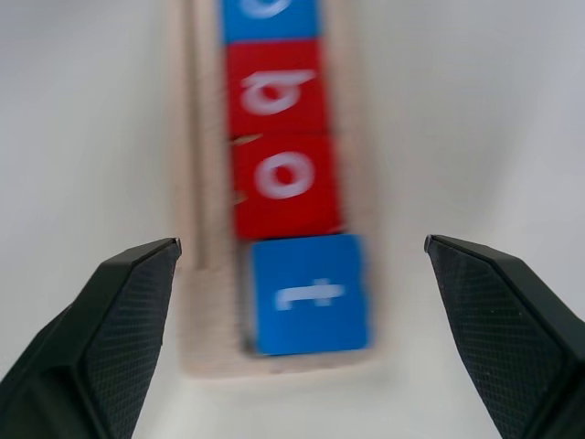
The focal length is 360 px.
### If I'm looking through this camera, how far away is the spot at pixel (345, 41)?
Estimated at 124mm.

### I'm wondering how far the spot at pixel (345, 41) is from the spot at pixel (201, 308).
About 100mm, straight-line.

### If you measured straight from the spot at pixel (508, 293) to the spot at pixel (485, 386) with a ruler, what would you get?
roughly 24mm

